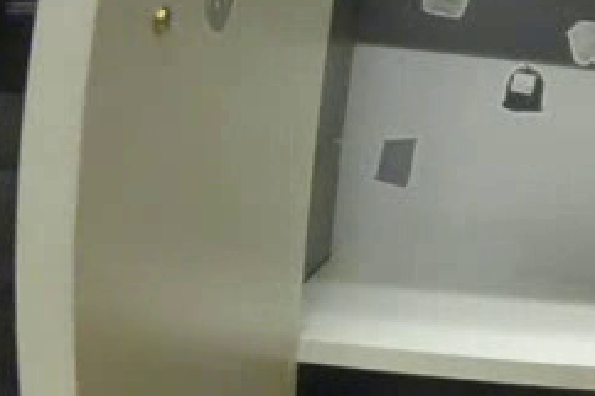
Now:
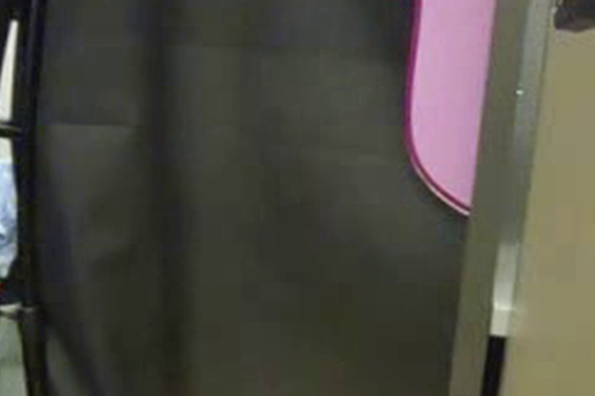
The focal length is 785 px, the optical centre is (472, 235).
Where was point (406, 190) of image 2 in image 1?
hidden
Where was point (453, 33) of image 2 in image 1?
hidden
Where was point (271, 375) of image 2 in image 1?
out of view
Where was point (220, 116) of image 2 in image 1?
hidden
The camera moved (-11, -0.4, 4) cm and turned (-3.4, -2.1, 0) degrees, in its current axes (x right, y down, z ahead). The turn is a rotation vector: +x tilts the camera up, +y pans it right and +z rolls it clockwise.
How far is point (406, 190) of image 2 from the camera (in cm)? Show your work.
In image 1: hidden, so can't triangulate
Depth by eye: about 68.5 cm
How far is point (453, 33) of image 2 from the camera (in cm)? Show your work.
In image 1: hidden, so can't triangulate
Depth by eye: about 65.3 cm
